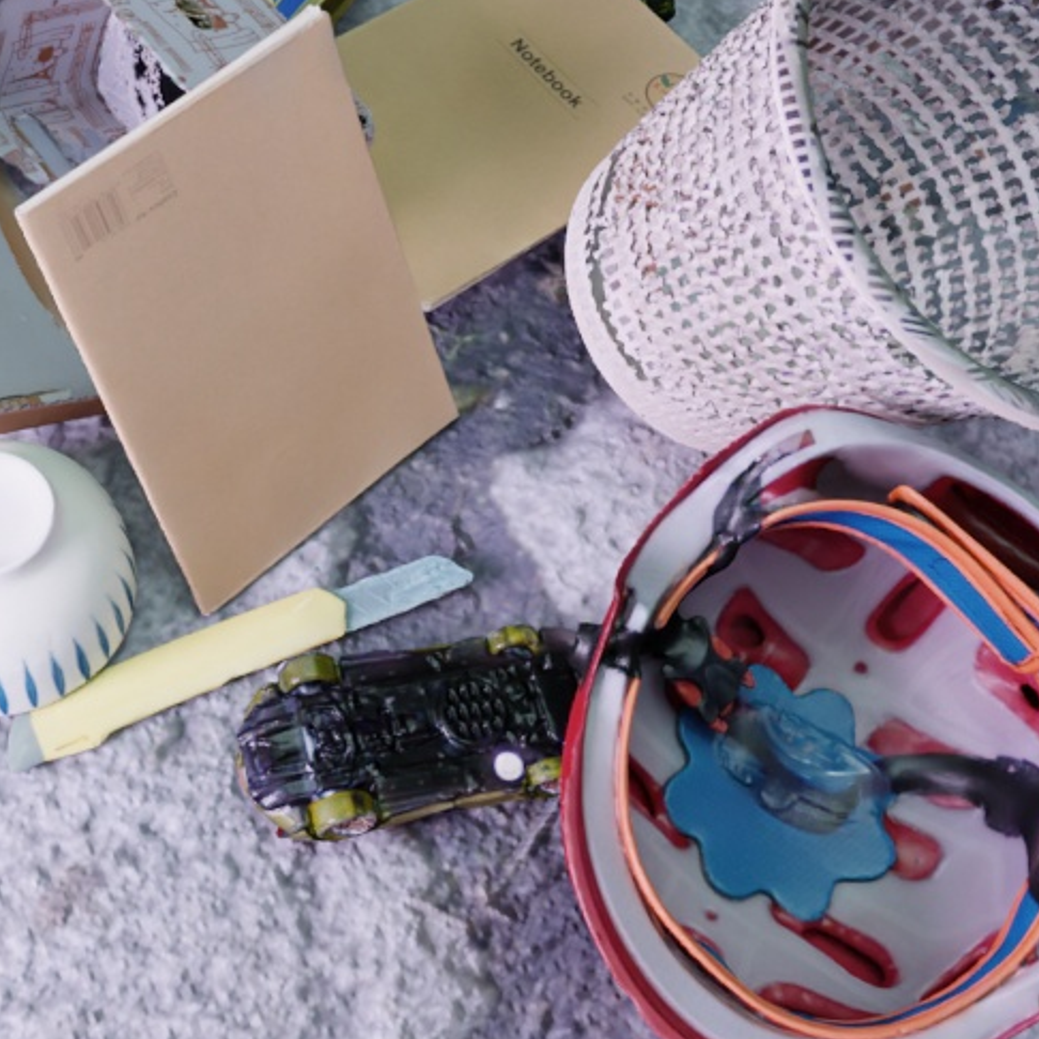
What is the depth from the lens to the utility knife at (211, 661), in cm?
80.6
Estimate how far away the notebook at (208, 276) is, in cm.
79.1
